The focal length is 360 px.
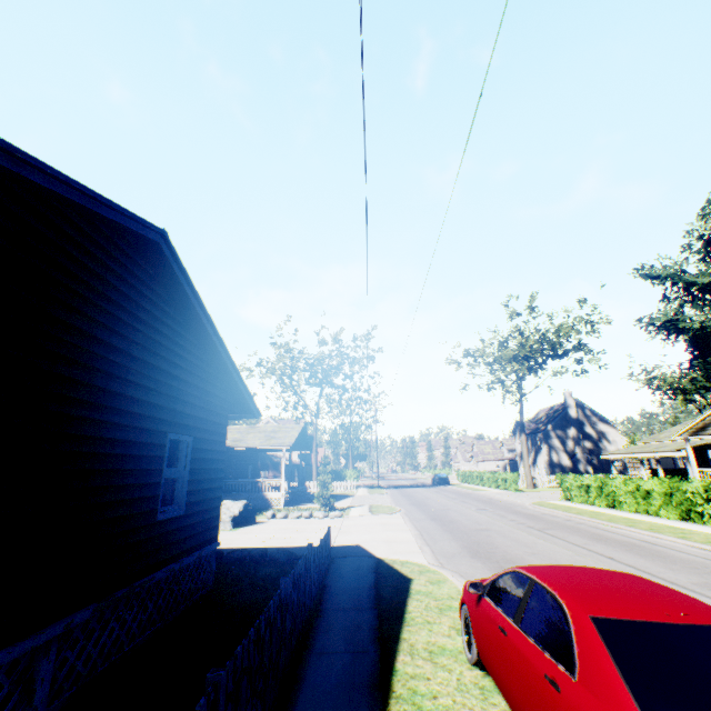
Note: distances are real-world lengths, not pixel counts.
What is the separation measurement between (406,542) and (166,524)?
9.46 meters

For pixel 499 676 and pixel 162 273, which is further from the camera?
pixel 162 273

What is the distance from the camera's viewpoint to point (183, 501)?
7566 mm

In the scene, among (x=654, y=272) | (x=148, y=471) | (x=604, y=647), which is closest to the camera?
(x=604, y=647)

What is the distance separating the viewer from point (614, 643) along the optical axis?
8.95 ft

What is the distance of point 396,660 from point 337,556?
23.0ft

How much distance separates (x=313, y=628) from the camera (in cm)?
636

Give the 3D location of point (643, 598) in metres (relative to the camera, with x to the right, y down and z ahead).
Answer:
(2.59, 2.18, 3.20)

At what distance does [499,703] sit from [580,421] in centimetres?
5406

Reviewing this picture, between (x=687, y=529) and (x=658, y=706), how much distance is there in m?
17.3

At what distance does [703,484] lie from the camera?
49.4 ft

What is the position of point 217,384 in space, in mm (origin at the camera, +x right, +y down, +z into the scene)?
(-3678, 783, 9453)

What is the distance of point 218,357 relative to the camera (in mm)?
8828

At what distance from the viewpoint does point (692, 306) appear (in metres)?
51.2

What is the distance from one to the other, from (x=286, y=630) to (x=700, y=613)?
184 inches

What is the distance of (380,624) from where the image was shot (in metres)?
6.41

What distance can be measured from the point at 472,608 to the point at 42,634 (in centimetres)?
533

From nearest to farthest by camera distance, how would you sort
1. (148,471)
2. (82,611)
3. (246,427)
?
(82,611), (148,471), (246,427)

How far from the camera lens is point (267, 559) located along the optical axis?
1163 centimetres

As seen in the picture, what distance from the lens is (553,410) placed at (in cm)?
5284

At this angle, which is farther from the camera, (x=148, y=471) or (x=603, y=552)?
(x=603, y=552)

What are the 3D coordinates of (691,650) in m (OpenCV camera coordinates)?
(2.49, 2.18, 2.63)
